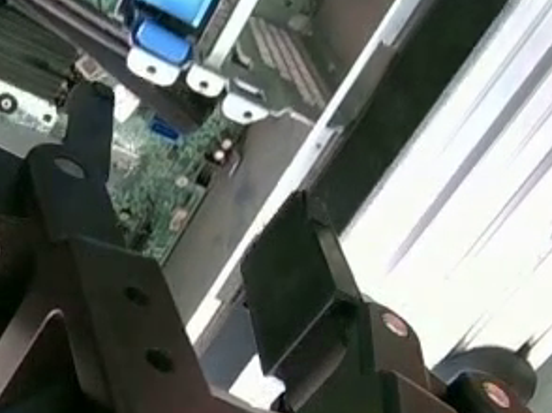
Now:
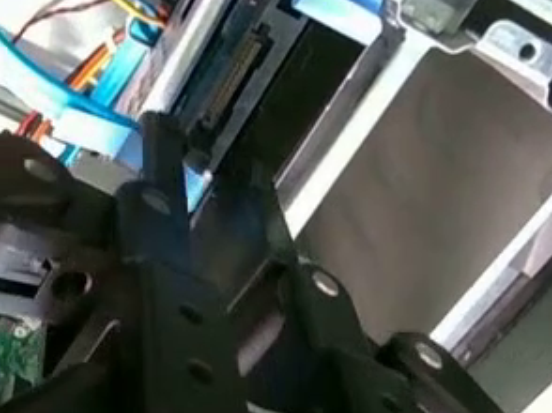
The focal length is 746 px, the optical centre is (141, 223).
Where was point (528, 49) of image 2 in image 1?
out of view
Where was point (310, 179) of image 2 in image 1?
out of view
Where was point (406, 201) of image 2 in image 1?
out of view
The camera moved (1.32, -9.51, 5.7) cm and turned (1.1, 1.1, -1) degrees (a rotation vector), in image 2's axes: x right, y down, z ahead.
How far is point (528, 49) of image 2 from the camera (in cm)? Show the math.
Match in image 1: out of view, so can't triangulate
Estimated depth ≈ 14.3 cm
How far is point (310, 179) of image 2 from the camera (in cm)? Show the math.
Match in image 1: out of view, so can't triangulate
Estimated depth ≈ 16.2 cm
